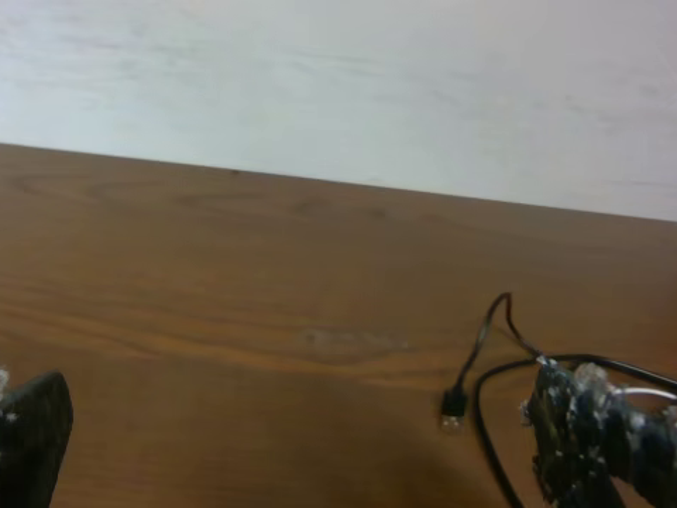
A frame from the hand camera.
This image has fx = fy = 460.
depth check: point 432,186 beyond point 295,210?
Yes
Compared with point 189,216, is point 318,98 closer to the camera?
No
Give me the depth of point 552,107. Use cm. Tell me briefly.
The camera sees point 552,107 at a depth of 58.3 centimetres.
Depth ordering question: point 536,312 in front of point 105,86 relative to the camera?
Yes
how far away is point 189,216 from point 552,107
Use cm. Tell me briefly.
The estimated distance from point 189,216 to point 552,107 is 45.3 centimetres.
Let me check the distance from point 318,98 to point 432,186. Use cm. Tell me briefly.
Straight-line distance, point 318,98 to point 432,186: 19.4 centimetres.
